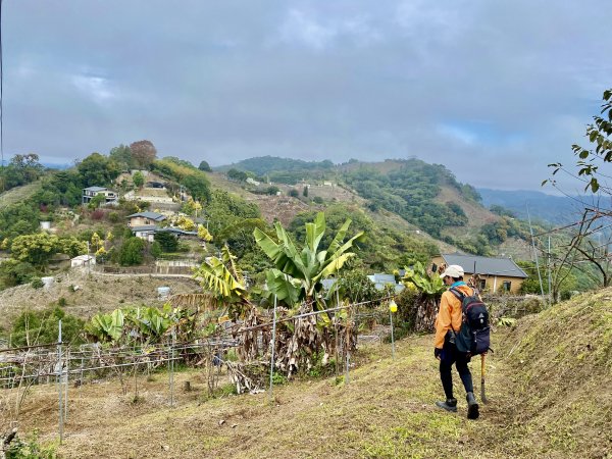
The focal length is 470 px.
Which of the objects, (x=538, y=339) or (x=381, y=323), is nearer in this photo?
(x=538, y=339)

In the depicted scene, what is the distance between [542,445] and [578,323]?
8.14 ft

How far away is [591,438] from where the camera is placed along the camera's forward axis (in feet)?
10.9

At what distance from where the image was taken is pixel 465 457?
11.8ft

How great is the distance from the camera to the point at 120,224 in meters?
57.5

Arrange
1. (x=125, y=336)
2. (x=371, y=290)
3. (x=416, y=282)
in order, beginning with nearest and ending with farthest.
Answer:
(x=416, y=282) < (x=125, y=336) < (x=371, y=290)

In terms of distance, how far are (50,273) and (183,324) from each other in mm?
39304

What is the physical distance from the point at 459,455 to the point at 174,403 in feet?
18.3

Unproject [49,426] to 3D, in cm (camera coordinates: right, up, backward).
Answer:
(-373, -287, -681)

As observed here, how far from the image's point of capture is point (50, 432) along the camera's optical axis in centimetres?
638

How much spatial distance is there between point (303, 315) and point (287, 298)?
2.00 m

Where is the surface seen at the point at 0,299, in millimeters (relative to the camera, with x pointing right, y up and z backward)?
(-25357, -5800, -38938)

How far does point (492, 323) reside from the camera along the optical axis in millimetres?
11453

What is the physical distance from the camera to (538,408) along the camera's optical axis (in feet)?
14.0

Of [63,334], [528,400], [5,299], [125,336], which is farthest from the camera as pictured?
[5,299]

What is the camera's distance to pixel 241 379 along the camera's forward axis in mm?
7445

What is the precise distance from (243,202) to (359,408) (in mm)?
68783

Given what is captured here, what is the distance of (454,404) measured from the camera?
14.5ft

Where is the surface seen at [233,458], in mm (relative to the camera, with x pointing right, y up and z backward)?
(-667, -2096, -4293)

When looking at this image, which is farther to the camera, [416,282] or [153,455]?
[416,282]

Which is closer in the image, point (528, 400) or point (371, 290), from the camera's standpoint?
point (528, 400)

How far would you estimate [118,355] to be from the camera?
31.4 feet

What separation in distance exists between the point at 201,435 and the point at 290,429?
4.05 ft
